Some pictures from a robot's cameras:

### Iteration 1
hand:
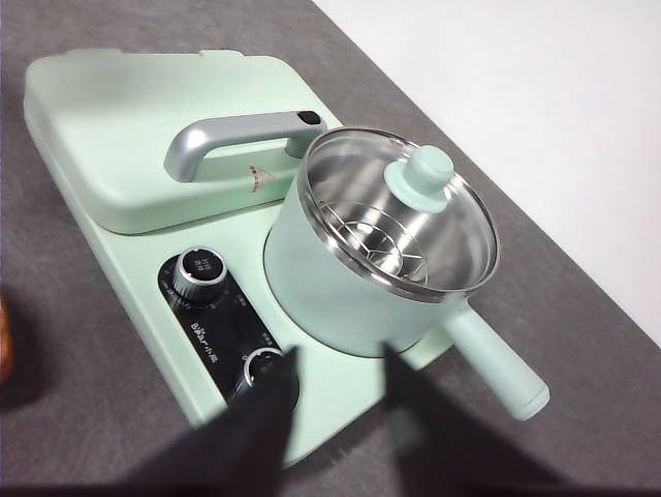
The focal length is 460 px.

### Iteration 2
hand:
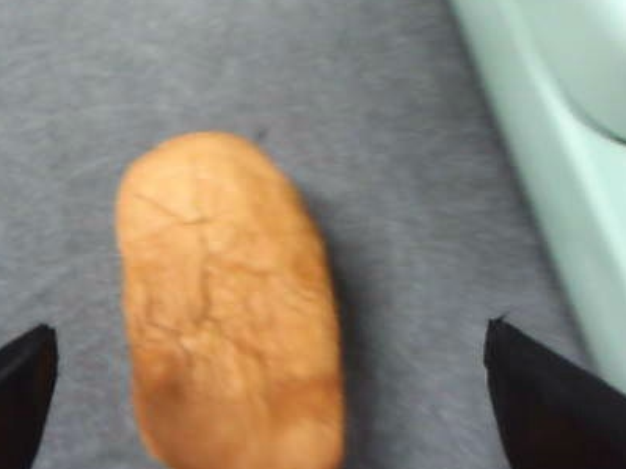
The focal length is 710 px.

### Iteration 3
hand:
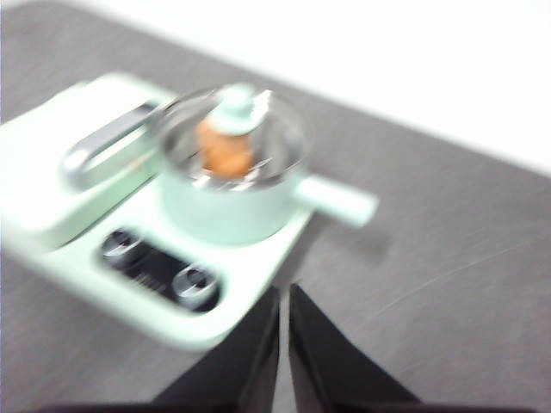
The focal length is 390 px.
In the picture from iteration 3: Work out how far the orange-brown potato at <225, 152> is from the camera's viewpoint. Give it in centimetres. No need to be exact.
In camera coordinates, the orange-brown potato at <225, 152> has a depth of 38 cm.

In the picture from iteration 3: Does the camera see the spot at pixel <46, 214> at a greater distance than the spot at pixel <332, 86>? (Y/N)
N

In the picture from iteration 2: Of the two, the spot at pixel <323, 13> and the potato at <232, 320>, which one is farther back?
In terms of distance to the camera, between the spot at pixel <323, 13> and the potato at <232, 320> the larger belongs to the spot at pixel <323, 13>.

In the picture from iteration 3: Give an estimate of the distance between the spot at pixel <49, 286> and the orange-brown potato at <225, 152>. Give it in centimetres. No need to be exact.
A string stretched from the spot at pixel <49, 286> to the orange-brown potato at <225, 152> would measure 23 cm.

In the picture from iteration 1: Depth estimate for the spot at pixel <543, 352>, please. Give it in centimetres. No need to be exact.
The distance between the lens and the spot at pixel <543, 352> is 52 cm.

